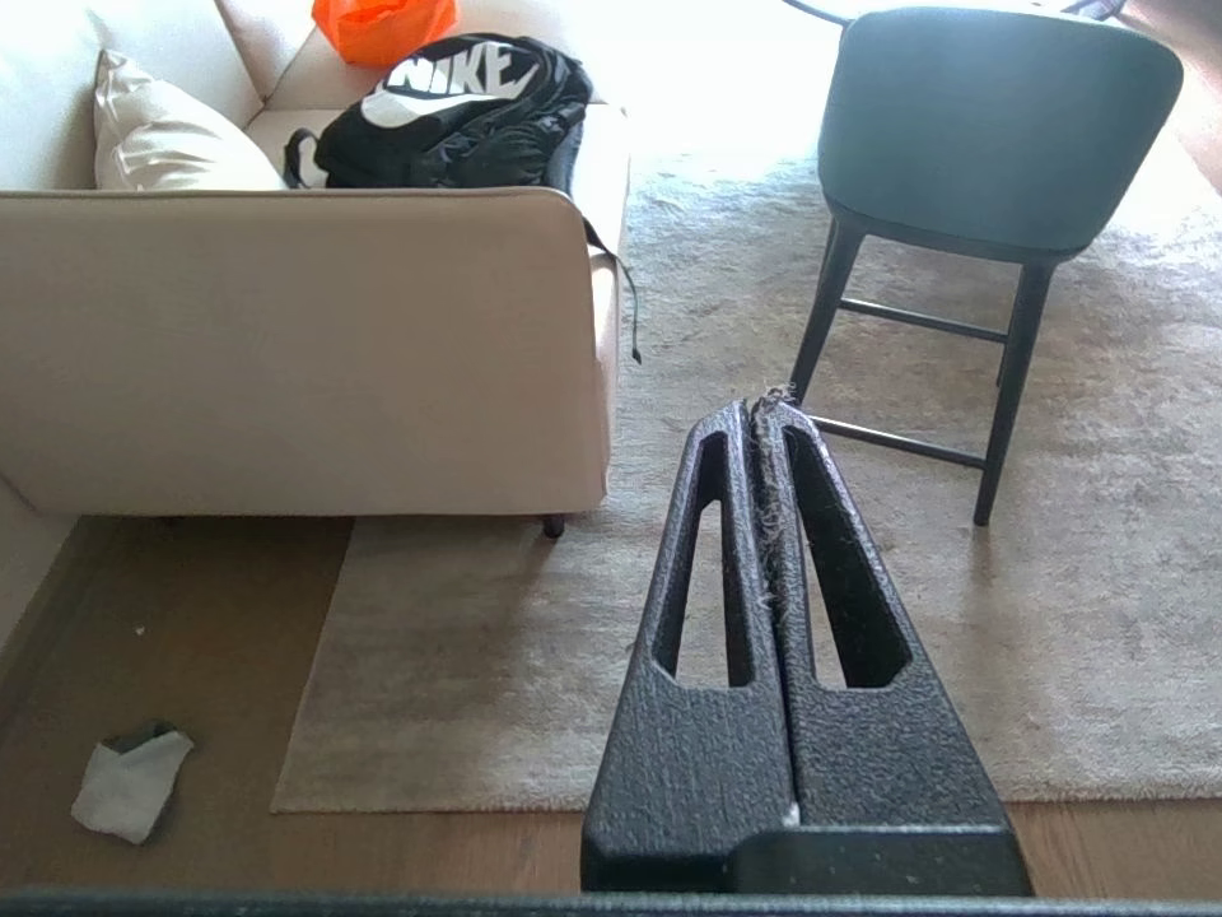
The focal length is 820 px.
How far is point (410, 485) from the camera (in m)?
1.172
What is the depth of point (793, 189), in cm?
205.4
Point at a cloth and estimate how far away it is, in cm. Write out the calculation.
Location: (131, 781)
Endpoints: (89, 759), (172, 796)
Apparent size = √((172 − 89)² + (796 − 759)²) = 91 px
Physical size ≈ 11.5 cm
Distance from the camera = focal length × physical size / apparent size = 820 × 11.5 / 91 = 103.6 cm
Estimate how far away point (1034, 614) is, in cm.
129.0
